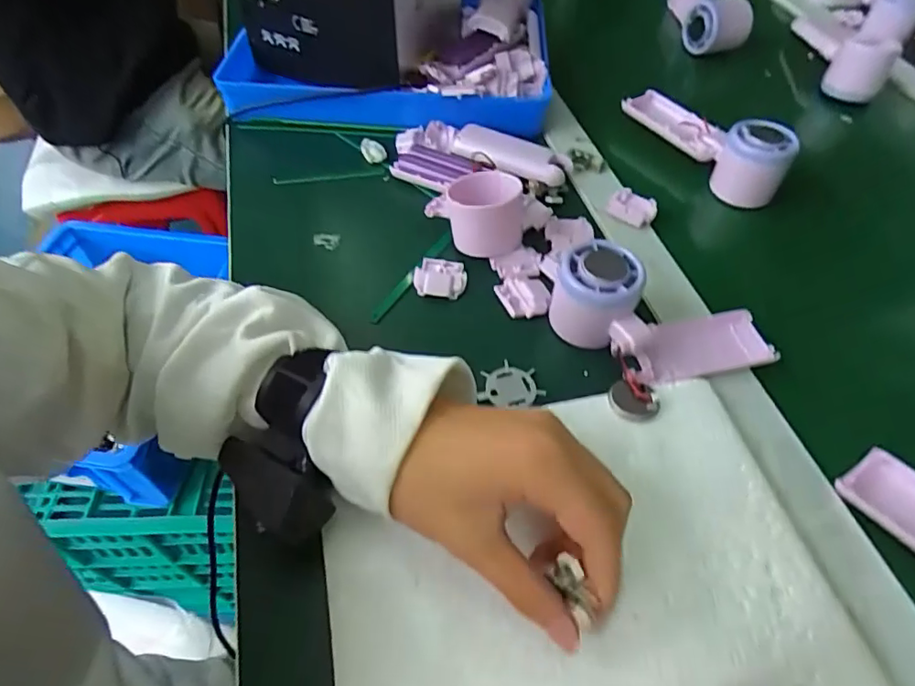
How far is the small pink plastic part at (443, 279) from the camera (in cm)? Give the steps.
Edges: (412, 279), (467, 279)
Actual span ≈ 4.1 cm
Span in the image = 467 - 412 = 55 px
Focal length ≈ 550 px
Distance from the camera = focal length · actual span / span in the image = 550 · 4.1 / 55 = 41.0 cm
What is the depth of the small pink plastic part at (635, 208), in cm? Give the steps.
Edges: (610, 198), (655, 217)
Actual span ≈ 4.2 cm
Span in the image = √((655 - 610)² + (217 - 198)²) = 49 px
Distance from the camera = focal length · actual span / span in the image = 550 · 4.2 / 49 = 47.1 cm
